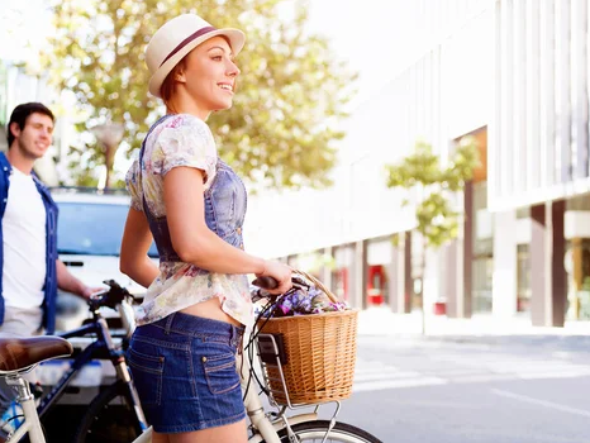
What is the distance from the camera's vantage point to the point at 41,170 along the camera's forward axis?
50.2 ft

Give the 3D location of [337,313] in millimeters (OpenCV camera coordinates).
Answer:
(114, 247, 2720)

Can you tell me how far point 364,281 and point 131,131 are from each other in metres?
42.6

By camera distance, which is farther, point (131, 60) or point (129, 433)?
point (131, 60)

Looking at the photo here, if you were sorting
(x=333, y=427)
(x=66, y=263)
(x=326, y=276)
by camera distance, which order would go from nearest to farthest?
(x=333, y=427) → (x=66, y=263) → (x=326, y=276)

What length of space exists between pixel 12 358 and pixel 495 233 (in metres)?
39.7

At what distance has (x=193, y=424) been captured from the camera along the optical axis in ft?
8.25

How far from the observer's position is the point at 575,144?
33.7 metres

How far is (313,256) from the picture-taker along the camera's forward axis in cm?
7456

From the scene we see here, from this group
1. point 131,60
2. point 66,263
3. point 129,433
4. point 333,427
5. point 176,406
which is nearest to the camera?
point 176,406

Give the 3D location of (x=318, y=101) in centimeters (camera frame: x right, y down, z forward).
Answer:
(53, -269, 2282)

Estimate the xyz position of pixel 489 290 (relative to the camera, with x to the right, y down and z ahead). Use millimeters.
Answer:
(8461, 3005, 44098)

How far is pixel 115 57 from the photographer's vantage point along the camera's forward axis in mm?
20249

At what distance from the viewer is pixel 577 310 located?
36.3m

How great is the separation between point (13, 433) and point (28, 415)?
9cm

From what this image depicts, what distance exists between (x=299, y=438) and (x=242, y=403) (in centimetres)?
51

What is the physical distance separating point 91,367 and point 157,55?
300cm

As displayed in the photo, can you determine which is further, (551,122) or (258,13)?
(551,122)

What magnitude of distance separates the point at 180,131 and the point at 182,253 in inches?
12.2

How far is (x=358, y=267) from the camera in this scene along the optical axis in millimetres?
64896

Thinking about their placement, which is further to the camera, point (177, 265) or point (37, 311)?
point (37, 311)

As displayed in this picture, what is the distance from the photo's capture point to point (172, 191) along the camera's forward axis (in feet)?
8.00

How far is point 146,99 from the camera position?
20.6 metres
